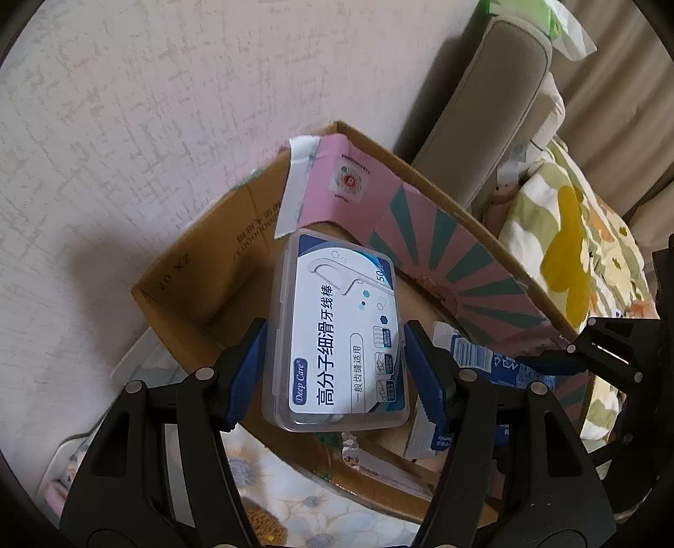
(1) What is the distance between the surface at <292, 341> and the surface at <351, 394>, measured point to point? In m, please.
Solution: About 0.032 meters
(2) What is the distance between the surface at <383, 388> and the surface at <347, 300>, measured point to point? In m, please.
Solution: About 0.042 meters
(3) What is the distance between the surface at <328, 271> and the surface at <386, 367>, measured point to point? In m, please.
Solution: About 0.050 meters
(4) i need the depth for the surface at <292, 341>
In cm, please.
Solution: About 9.4 centimeters
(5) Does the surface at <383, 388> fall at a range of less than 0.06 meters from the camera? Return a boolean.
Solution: False
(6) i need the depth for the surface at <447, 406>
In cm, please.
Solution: About 6.5 centimeters
